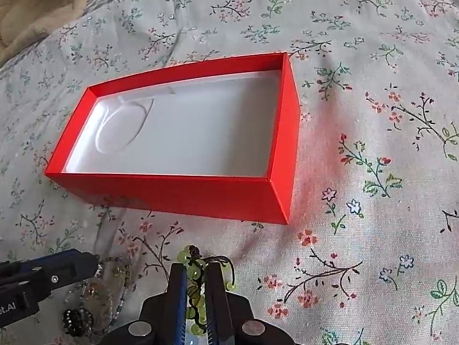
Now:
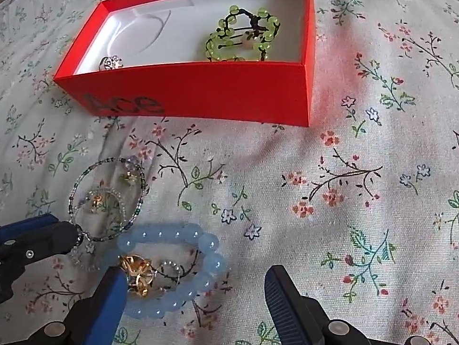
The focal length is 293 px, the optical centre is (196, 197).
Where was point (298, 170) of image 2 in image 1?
[274, 273]
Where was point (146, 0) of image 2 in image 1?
[130, 87]
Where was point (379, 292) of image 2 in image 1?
out of view
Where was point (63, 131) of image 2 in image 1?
[61, 215]
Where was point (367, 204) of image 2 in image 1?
[342, 304]
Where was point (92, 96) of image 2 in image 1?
[83, 191]
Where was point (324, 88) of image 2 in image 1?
[306, 178]
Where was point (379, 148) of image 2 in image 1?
[359, 243]
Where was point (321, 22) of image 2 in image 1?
[306, 98]
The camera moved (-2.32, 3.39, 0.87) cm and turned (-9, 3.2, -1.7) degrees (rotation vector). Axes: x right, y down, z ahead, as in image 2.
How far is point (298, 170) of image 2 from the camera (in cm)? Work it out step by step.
In image 1: (274, 273)
Lens distortion: too large to triangulate
Estimated depth ≈ 15.7 cm
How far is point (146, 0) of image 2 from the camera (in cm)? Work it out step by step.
In image 1: (130, 87)
Lens distortion: too large to triangulate
Estimated depth ≈ 19.8 cm
